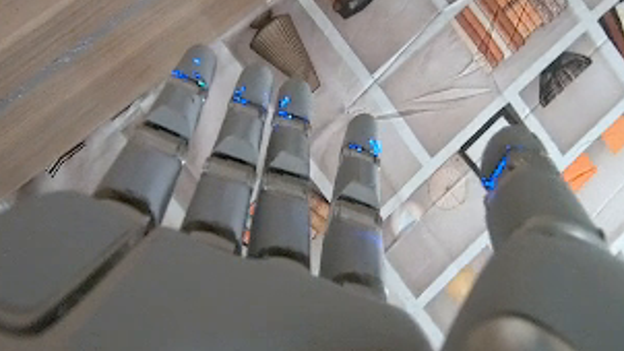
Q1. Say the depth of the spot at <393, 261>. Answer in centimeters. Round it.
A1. roughly 73cm

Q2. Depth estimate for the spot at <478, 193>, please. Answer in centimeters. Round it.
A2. roughly 74cm

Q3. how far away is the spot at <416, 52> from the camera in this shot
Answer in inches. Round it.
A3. roughly 29in

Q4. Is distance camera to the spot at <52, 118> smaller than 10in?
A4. no

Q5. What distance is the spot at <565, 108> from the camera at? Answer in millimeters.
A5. roughly 757mm

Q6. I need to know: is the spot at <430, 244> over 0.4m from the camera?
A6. yes

